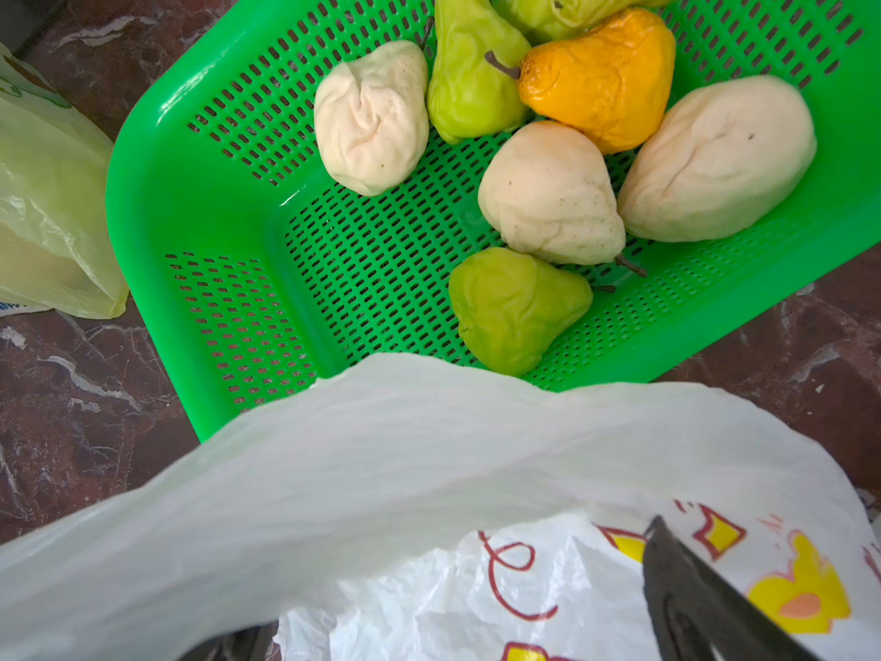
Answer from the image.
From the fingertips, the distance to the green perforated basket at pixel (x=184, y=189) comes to 10.5 in.
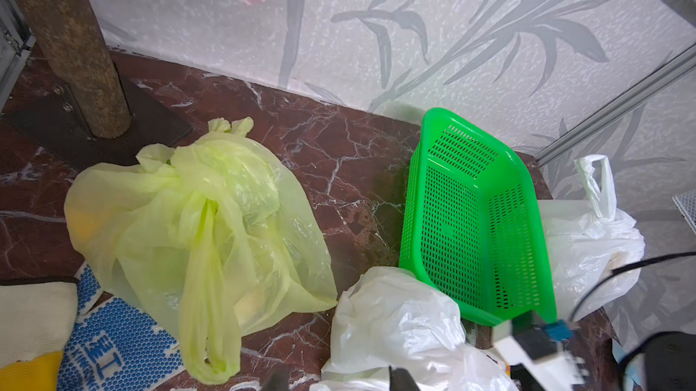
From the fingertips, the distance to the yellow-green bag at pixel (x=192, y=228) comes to 5.8 in.
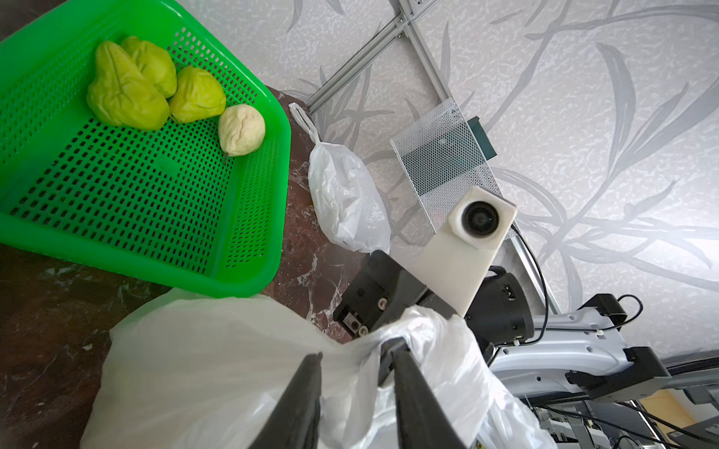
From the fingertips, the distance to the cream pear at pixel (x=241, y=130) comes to 17.0 in.
